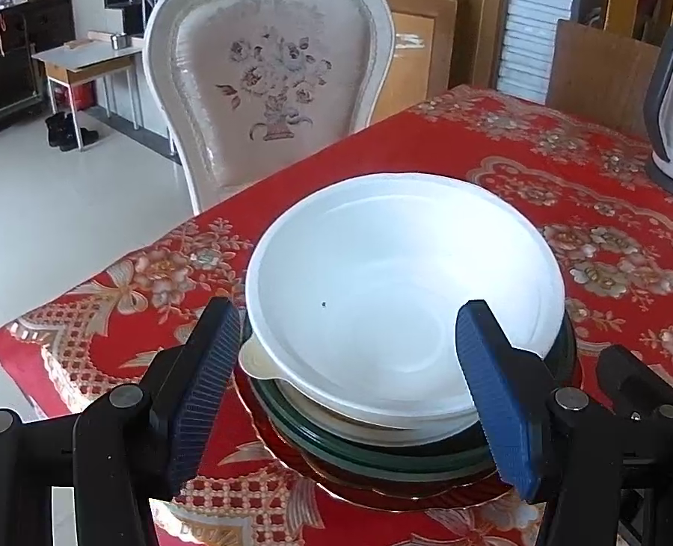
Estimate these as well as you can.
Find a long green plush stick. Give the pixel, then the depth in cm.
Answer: long green plush stick not visible
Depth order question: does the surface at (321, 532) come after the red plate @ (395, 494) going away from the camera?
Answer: yes
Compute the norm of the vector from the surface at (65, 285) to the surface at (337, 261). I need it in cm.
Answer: 147.6 cm
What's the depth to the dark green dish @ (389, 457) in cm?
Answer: 17.8 cm
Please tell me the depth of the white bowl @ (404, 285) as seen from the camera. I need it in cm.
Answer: 26.7 cm
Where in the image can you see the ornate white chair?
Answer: (270, 83)
